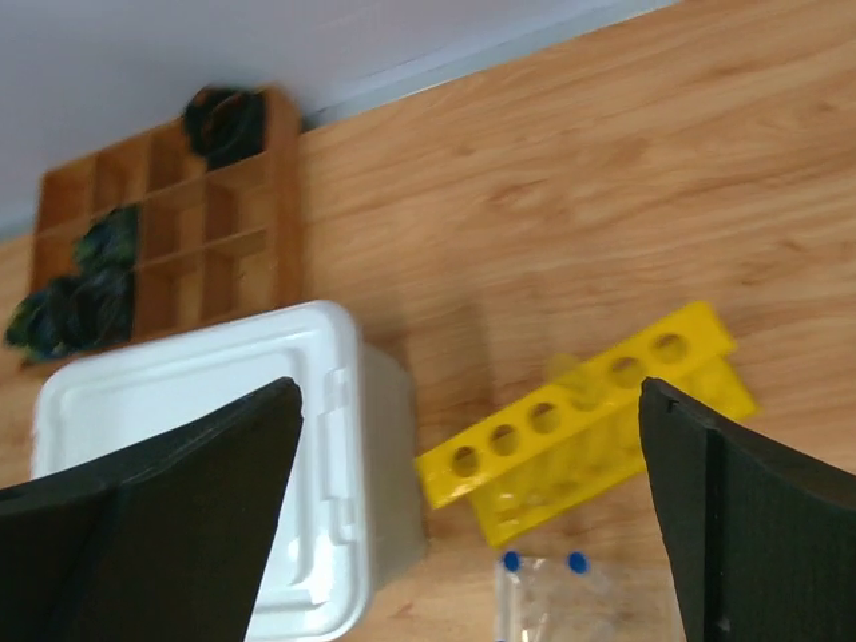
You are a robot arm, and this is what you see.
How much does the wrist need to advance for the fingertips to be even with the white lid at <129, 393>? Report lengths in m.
0.150 m along the approach axis.

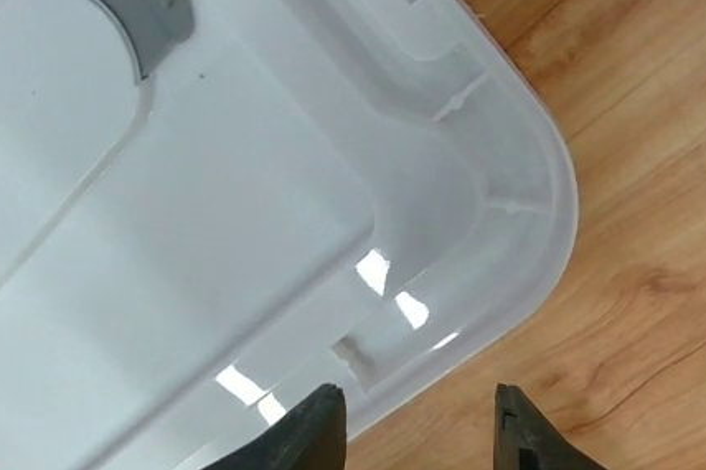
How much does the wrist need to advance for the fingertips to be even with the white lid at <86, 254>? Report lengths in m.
0.049 m along the approach axis.

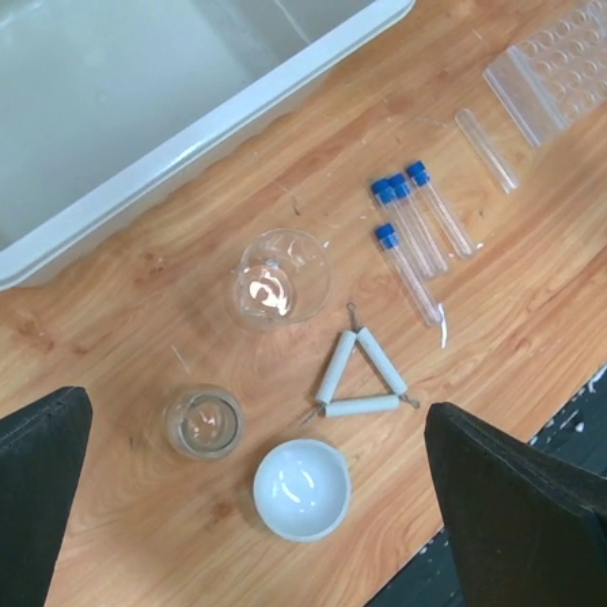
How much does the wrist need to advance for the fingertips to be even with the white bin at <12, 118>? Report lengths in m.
0.274 m along the approach axis.

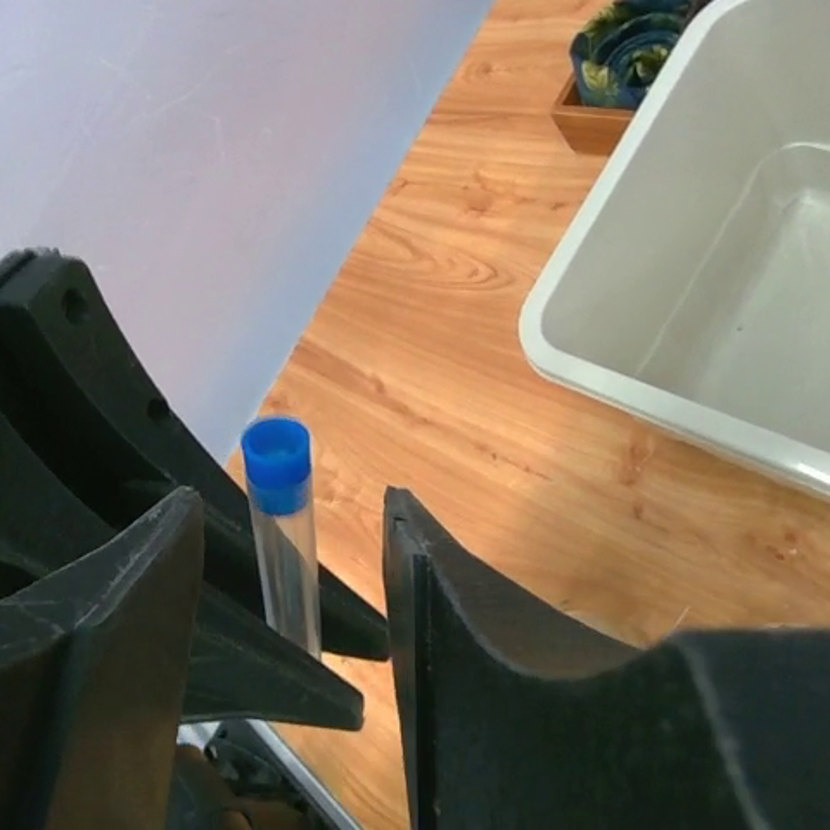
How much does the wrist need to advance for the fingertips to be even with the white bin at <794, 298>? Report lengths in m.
0.241 m along the approach axis.

